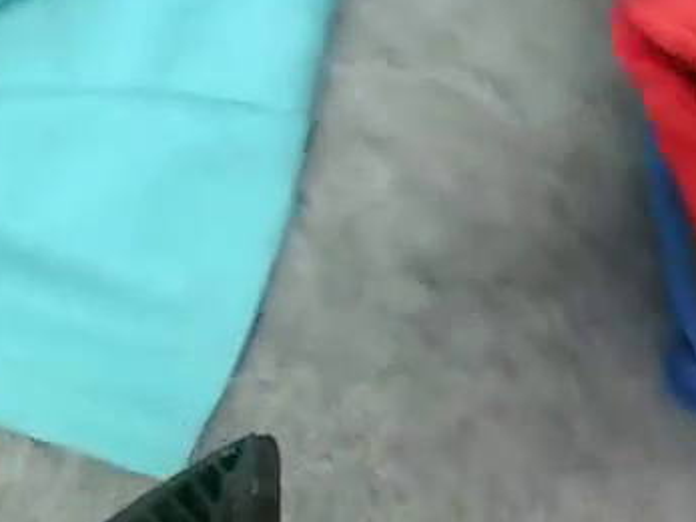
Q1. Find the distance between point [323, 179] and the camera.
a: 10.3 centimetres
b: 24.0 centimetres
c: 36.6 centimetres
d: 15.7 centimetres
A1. b

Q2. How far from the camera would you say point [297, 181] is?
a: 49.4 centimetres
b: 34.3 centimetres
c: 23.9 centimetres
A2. c

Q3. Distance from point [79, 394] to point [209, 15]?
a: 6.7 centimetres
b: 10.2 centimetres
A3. b

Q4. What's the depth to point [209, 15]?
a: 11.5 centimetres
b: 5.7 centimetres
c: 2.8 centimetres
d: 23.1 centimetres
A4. d

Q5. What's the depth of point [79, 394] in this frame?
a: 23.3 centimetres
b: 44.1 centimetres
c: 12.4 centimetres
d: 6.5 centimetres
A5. a

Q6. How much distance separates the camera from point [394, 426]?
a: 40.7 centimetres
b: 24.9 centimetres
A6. b

